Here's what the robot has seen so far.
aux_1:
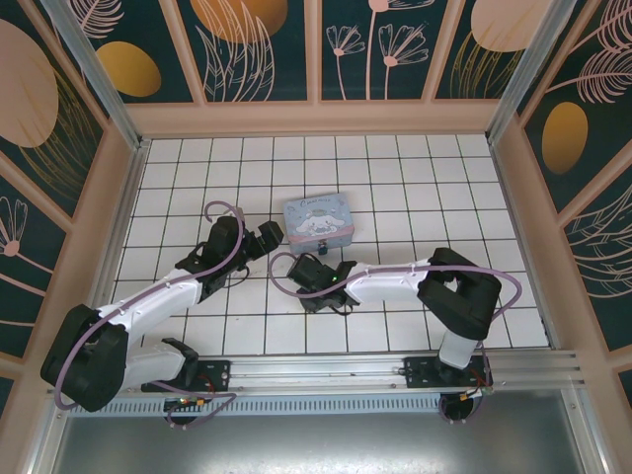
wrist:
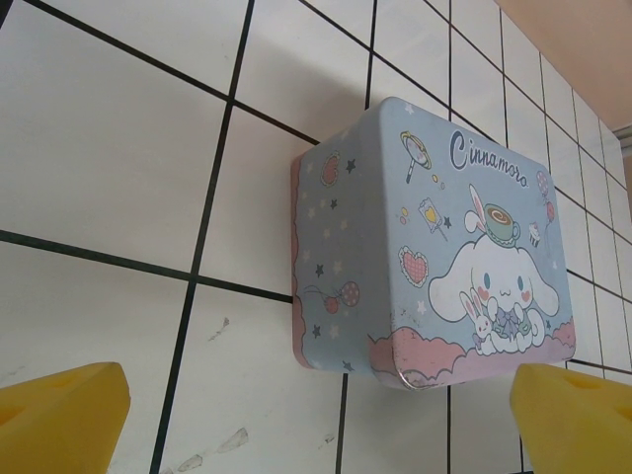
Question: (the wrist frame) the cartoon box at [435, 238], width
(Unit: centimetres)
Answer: 12.8

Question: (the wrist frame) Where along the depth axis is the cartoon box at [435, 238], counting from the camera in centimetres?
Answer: 17.8

